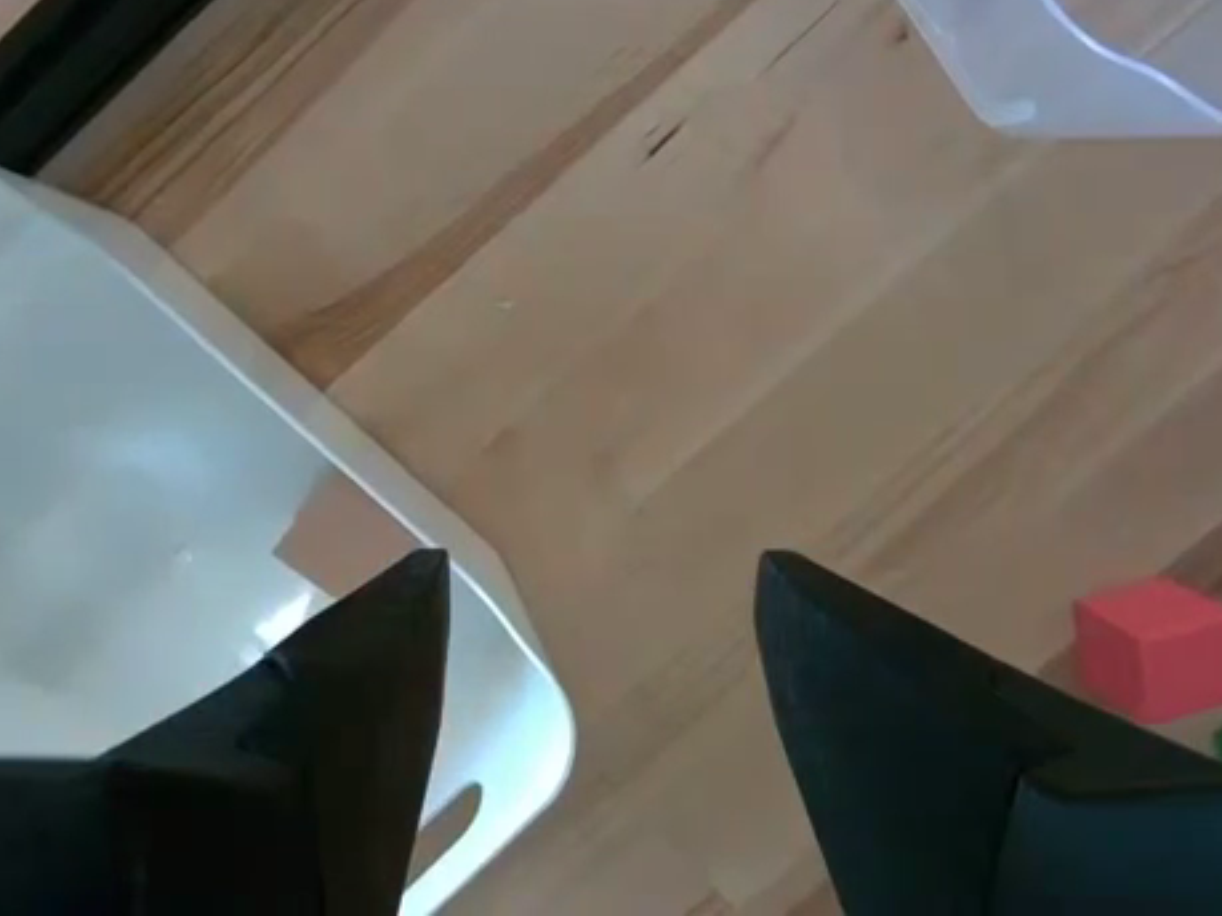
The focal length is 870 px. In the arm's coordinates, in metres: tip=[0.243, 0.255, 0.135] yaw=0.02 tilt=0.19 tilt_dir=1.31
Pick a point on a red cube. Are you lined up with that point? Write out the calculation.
Red cube: at (1156, 632)
Where the gripper would land: (549, 424)
Error right in the image ≈ 0.181 m
Error up in the image ≈ -0.063 m
Image right, in the arm's axes = (cos(yaw), sin(yaw)) = (cos(0.02), sin(0.02)) = (1.000, 0.020)
Image up, in the arm's axes = (-sin(yaw), cos(yaw)) = (-0.020, 1.000)
Move = error right * image right + error up * image up = 0.181 * (1.000, 0.020) + (-0.063) * (-0.020, 1.000) = (0.182, -0.059) m
Target = tip + move = (0.243, 0.255) + (0.182, -0.059) = (0.425, 0.196) m
Distance to move = sqrt(0.182^2 + (-0.059)^2) = 0.191 m
Lined up (within 0.02 m)? 0.191 >= 0.02, so no
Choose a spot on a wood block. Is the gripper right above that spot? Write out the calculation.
Wood block: at (347, 541)
Where the gripper would land: (549, 424)
Error right in the image ≈ -0.057 m
Error up in the image ≈ -0.028 m
Image right, in the arm's axes = (cos(yaw), sin(yaw)) = (cos(0.02), sin(0.02)) = (1.000, 0.020)
Image up, in the arm's axes = (-sin(yaw), cos(yaw)) = (-0.020, 1.000)
Move = error right * image right + error up * image up = -0.057 * (1.000, 0.020) + (-0.028) * (-0.020, 1.000) = (-0.056, -0.029) m
Target = tip + move = (0.243, 0.255) + (-0.056, -0.029) = (0.187, 0.226) m
Distance to move = sqrt((-0.056)^2 + (-0.029)^2) = 0.063 m
Lined up (within 0.02 m)? 0.063 >= 0.02, so no
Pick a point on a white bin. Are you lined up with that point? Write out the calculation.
White bin: at (3, 467)
Where the gripper would land: (549, 424)
Error right in the image ≈ -0.158 m
Error up in the image ≈ -0.011 m
Image right, in the arm's axes = (cos(yaw), sin(yaw)) = (cos(0.02), sin(0.02)) = (1.000, 0.020)
Image up, in the arm's axes = (-sin(yaw), cos(yaw)) = (-0.020, 1.000)
Move = error right * image right + error up * image up = -0.158 * (1.000, 0.020) + (-0.011) * (-0.020, 1.000) = (-0.158, -0.014) m
Target = tip + move = (0.243, 0.255) + (-0.158, -0.014) = (0.085, 0.241) m
Distance to move = sqrt((-0.158)^2 + (-0.014)^2) = 0.159 m
Lined up (within 0.02 m)? 0.159 >= 0.02, so no
